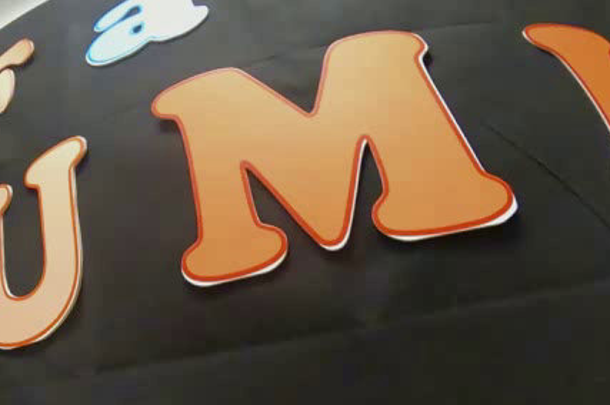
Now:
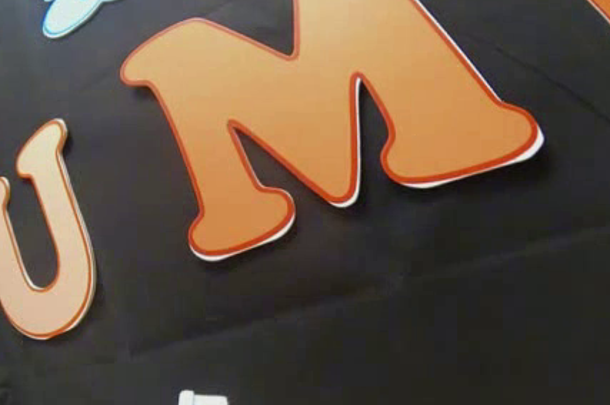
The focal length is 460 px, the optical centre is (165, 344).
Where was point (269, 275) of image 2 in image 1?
[250, 307]
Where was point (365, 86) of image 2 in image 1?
[369, 146]
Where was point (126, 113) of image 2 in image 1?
[147, 141]
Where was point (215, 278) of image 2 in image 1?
[198, 304]
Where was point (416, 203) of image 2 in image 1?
[397, 253]
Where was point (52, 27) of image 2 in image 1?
[95, 56]
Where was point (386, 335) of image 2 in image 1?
[354, 371]
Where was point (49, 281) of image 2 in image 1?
[28, 291]
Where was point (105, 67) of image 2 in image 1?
[137, 98]
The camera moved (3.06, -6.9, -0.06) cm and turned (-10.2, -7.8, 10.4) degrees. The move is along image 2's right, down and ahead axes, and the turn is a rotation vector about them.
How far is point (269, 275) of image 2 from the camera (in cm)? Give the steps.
In image 1: (250, 307)
Lens distortion: too large to triangulate
Depth by eye ≈ 42.9 cm
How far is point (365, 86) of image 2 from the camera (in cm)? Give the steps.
In image 1: (369, 146)
Lens distortion: too large to triangulate
Depth by eye ≈ 31.8 cm
